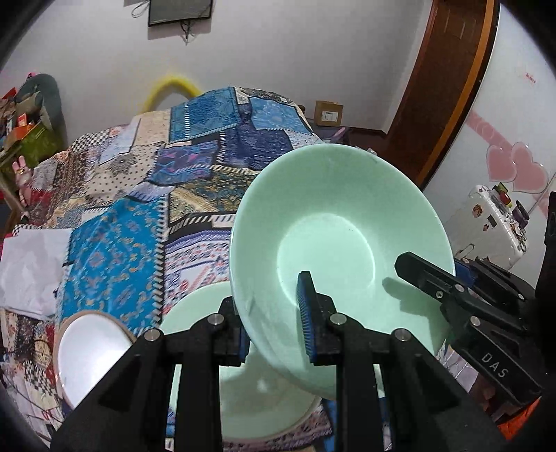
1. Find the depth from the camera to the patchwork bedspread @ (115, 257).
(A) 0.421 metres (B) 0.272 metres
B
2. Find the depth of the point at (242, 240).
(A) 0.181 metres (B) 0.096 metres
B
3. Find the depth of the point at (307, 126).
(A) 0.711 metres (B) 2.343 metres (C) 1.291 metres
A
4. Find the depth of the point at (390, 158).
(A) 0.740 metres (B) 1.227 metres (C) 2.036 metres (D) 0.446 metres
C
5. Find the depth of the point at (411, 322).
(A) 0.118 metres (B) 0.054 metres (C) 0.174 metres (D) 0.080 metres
A
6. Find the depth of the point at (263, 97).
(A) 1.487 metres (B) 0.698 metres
B
